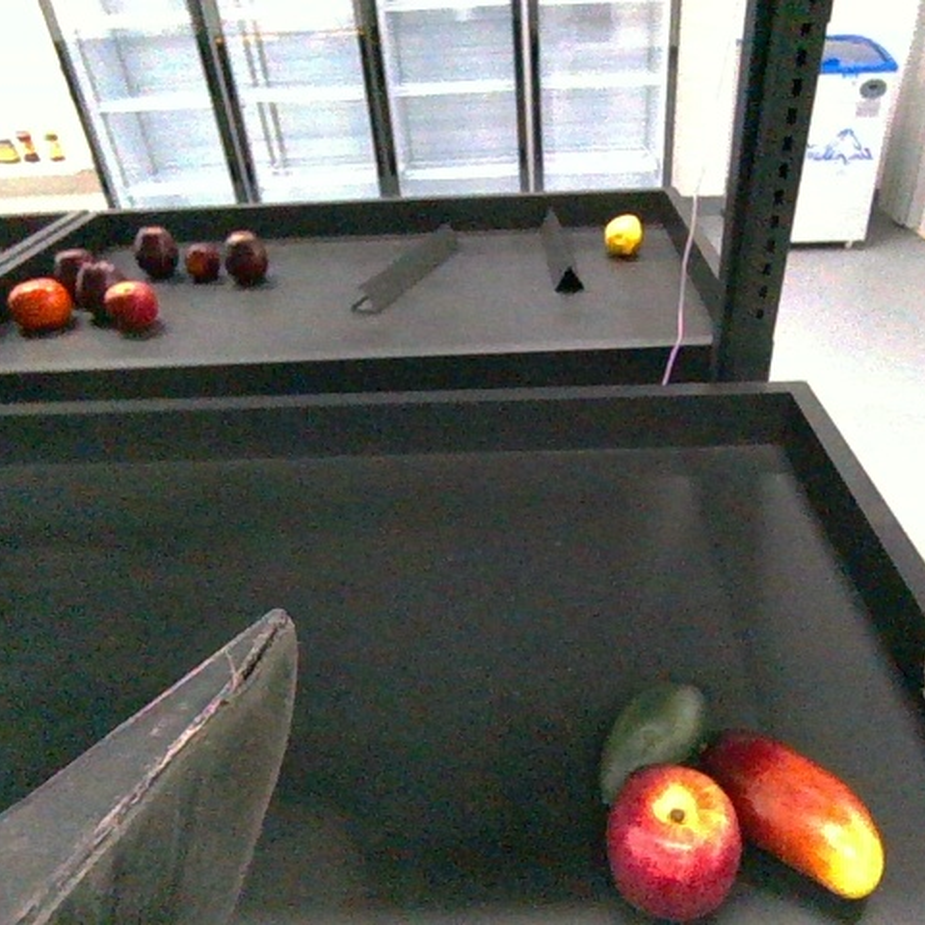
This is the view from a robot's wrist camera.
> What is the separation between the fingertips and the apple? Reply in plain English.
approx 385 mm
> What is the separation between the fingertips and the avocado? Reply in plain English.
approx 442 mm
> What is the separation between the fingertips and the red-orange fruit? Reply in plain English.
approx 429 mm
